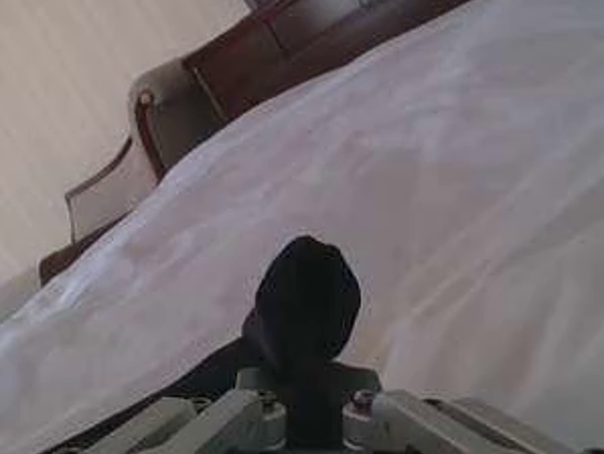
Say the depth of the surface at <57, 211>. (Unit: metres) 4.110 metres
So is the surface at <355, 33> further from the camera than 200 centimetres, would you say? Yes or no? yes
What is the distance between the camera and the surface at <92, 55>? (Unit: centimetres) 375.2 centimetres
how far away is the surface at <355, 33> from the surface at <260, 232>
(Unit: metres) 2.490 metres
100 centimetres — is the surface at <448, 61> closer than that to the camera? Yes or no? yes
